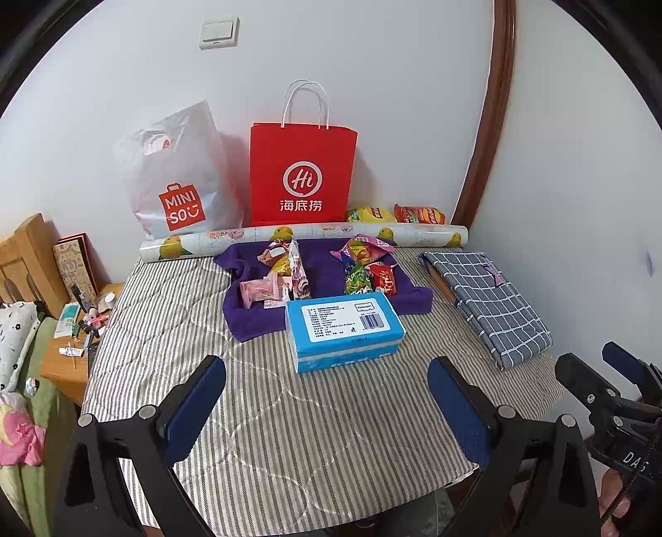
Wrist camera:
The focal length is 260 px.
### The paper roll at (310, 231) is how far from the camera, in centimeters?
approx. 54.5 centimeters

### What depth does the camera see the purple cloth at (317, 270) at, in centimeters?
approx. 51.7 centimeters

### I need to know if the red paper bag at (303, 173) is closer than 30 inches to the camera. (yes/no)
yes

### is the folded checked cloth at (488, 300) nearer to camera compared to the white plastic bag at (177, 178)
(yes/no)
no

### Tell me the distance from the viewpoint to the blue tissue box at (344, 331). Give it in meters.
approx. 0.330 meters

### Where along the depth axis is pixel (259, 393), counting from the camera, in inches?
approx. 11.9 inches

